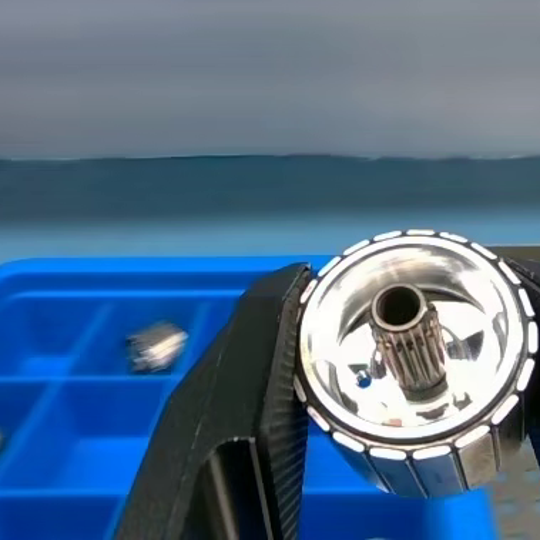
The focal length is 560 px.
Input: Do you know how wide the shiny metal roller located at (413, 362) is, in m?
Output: 0.032
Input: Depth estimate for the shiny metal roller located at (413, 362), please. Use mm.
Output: 77
